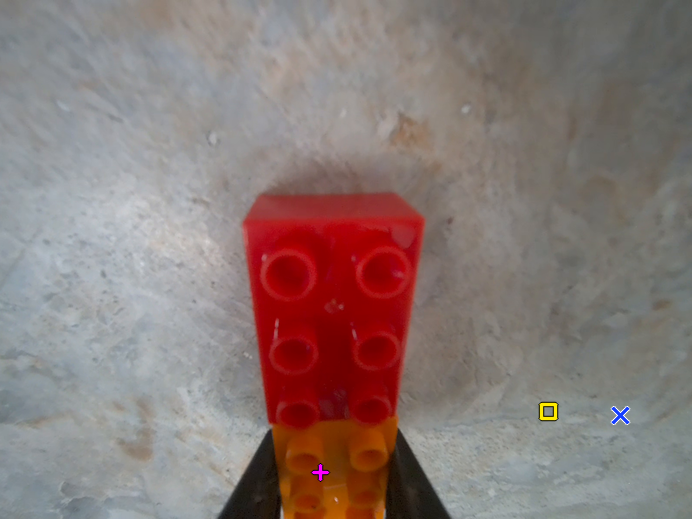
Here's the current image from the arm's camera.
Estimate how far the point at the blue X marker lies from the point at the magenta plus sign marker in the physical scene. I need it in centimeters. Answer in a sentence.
My estimate is 11.7cm.
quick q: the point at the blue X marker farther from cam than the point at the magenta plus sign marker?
yes
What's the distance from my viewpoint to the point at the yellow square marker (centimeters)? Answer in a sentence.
The depth is 10.8cm.
